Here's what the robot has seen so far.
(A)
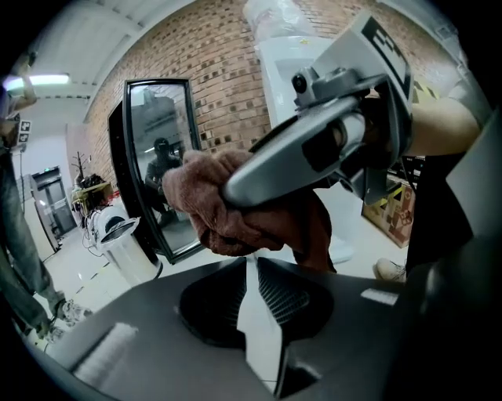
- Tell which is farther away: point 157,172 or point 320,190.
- Point 157,172.
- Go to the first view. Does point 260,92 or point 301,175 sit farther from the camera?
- Point 260,92.
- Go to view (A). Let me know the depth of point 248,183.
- 78 mm.
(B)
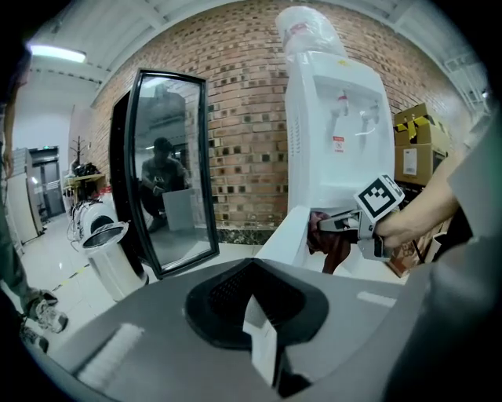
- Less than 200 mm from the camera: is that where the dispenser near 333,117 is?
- No.
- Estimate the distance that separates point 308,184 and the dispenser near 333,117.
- 200 mm.
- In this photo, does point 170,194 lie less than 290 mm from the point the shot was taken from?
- No.
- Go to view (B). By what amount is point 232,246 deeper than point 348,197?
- 540 mm.
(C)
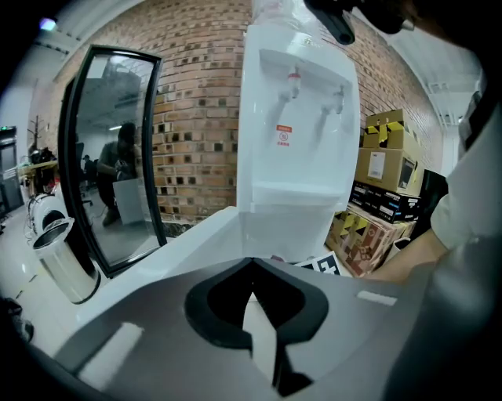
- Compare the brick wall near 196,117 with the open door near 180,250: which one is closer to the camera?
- The open door.
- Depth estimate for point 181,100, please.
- 464 mm.
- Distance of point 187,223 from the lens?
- 693 mm.
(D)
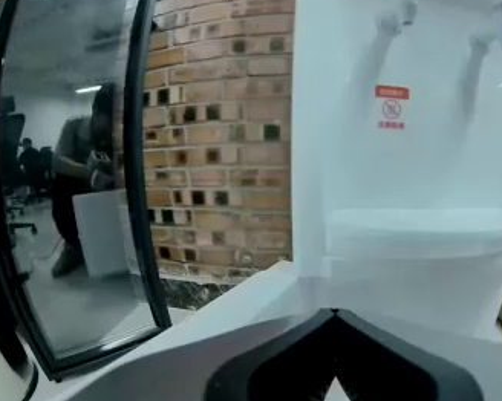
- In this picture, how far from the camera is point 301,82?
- 176 mm.
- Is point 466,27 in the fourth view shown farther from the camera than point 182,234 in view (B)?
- No.
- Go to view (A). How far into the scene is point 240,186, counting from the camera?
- 80 mm.
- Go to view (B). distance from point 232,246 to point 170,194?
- 519 mm.
